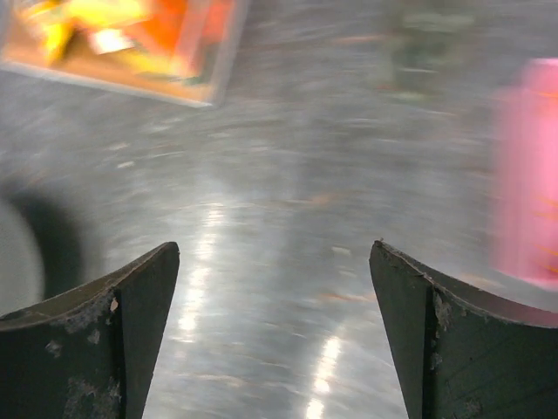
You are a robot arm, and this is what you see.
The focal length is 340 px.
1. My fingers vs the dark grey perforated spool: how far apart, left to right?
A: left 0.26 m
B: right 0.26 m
A
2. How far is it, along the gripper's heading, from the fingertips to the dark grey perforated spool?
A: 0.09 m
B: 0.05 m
A
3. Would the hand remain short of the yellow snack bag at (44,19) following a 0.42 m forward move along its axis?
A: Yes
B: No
B
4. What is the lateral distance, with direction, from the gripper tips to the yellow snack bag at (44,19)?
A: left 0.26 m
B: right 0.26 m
A
